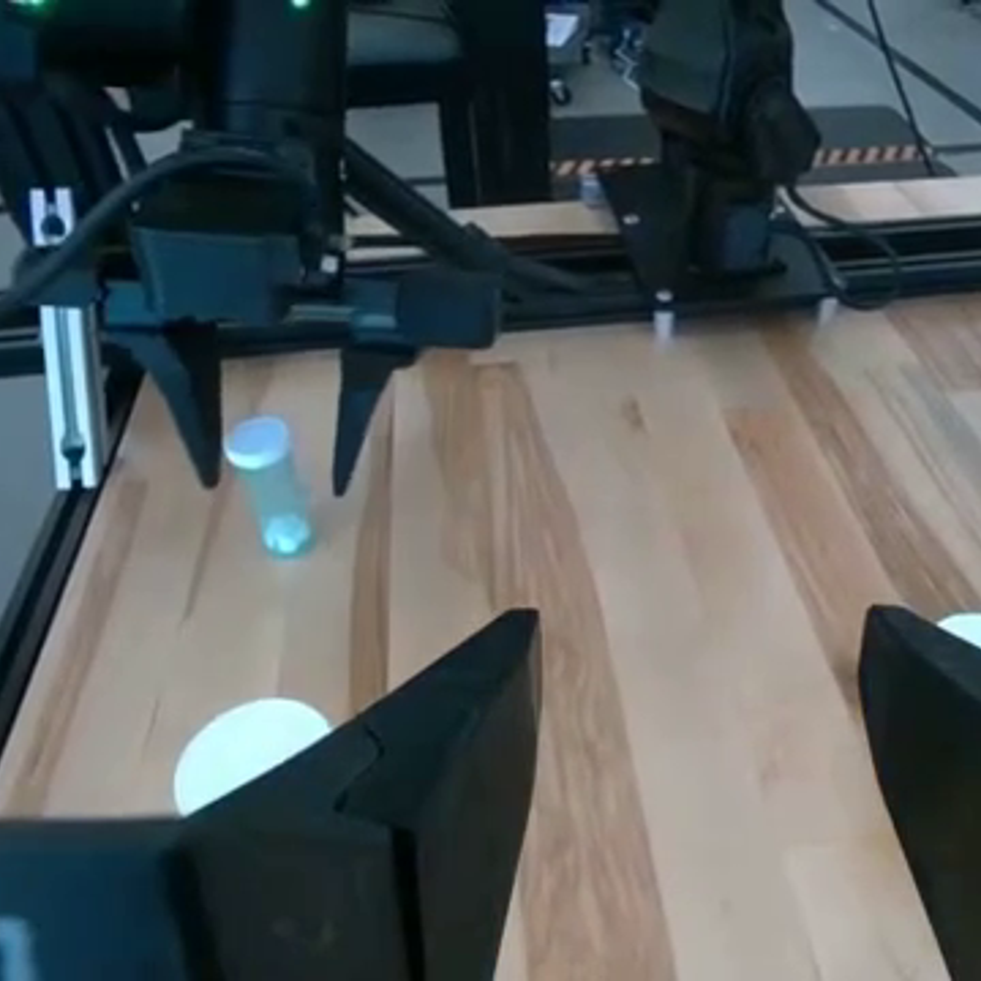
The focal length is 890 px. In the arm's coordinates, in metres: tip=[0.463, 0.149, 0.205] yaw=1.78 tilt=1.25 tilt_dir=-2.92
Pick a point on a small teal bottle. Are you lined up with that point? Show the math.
Small teal bottle: pixel (257, 448)
Spot straight below the gripper: below the image
Offset right in the image ≈ -0.168 m
Offset up in the image ≈ 0.225 m
Image right, in the arm's axes = (cos(yaw), sin(yaw)) = (cos(1.78), sin(1.78)) = (-0.208, 0.978)
Image up, in the arm's axes = (-sin(yaw), cos(yaw)) = (-0.978, -0.208)
Move = offset right × image right + offset up × image up = -0.168 × (-0.208, 0.978) + 0.225 × (-0.978, -0.208) = (-0.185, -0.211) m
Target = tip + move = (0.463, 0.149) + (-0.185, -0.211) = (0.278, -0.062) m
Distance to move = √((-0.185)² + (-0.211)²) = 0.281 m
Lined up (within 0.02 m)? 0.281 ≥ 0.02, so no
